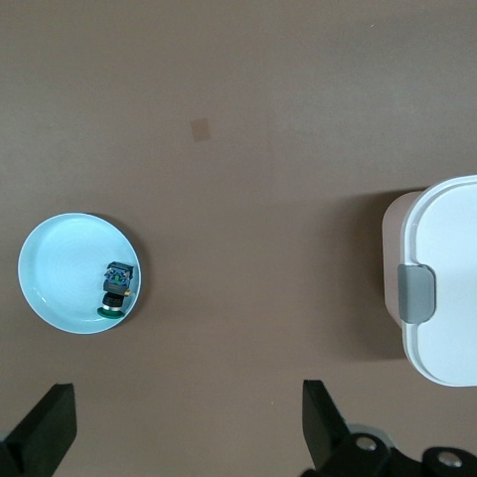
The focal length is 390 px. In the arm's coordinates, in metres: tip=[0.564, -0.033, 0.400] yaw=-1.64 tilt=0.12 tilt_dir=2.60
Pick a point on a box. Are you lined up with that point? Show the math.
Box: pixel (471, 277)
Going straight down, the gripper lands at: (223, 231)
Error right in the image: about 0.266 m
Error up in the image: about -0.026 m
Image right, in the arm's axes = (cos(yaw), sin(yaw)) = (cos(-1.64), sin(-1.64)) = (-0.069, -0.998)
Image up, in the arm's axes = (-sin(yaw), cos(yaw)) = (0.998, -0.069)
Move = error right * image right + error up * image up = 0.266 * (-0.069, -0.998) + (-0.026) * (0.998, -0.069) = (-0.044, -0.264) m
New position = tip + move = (0.564, -0.033) + (-0.044, -0.264) = (0.520, -0.297) m
Distance to move = sqrt((-0.044)^2 + (-0.264)^2) = 0.268 m
Lined up (within 0.02 m)? 0.268 >= 0.02, so no
